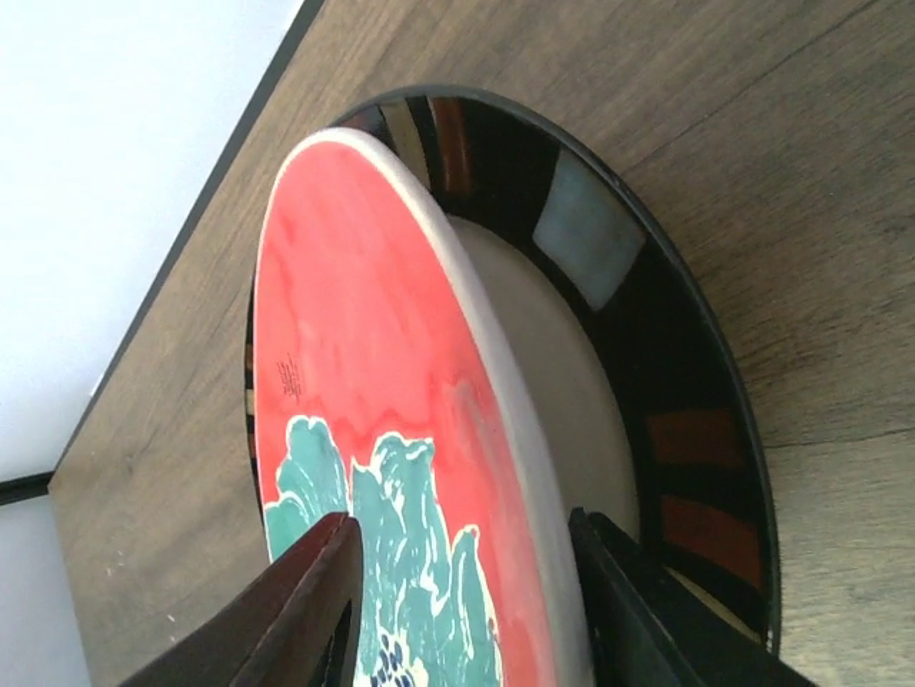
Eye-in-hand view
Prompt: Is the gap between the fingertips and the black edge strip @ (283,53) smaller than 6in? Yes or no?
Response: no

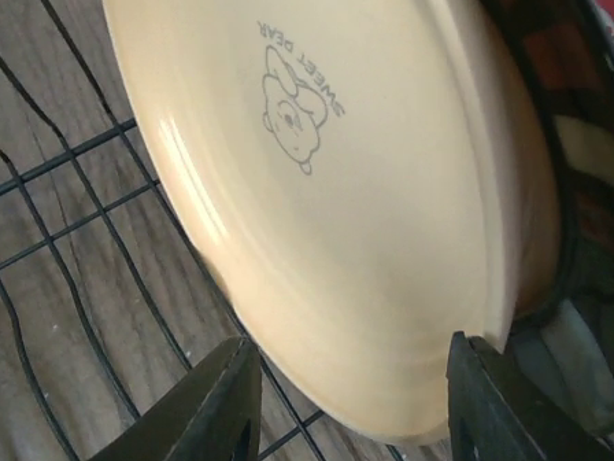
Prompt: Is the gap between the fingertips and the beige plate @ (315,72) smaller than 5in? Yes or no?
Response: yes

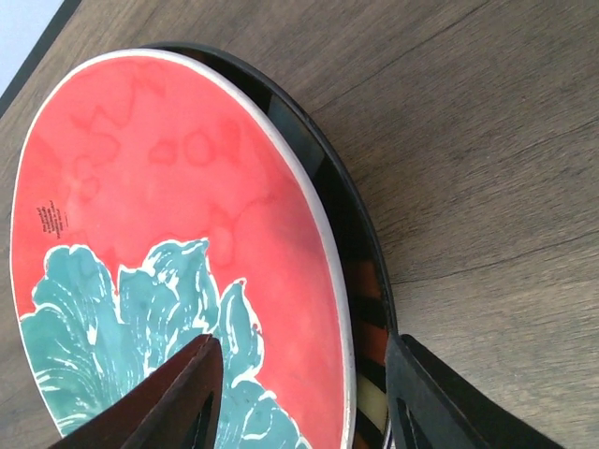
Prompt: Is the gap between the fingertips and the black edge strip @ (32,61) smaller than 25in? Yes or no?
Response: yes

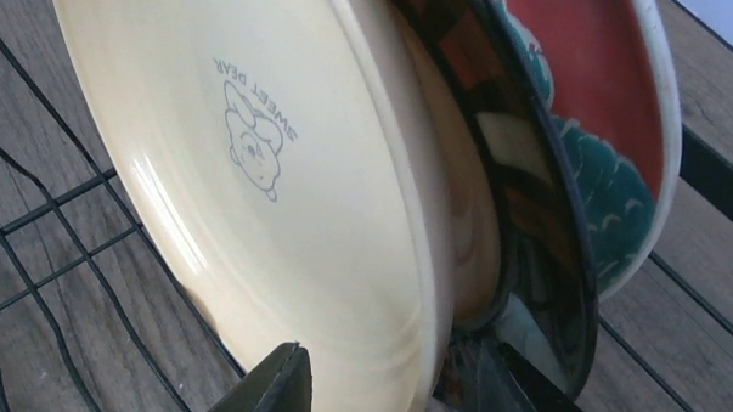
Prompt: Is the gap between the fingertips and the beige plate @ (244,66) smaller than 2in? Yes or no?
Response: no

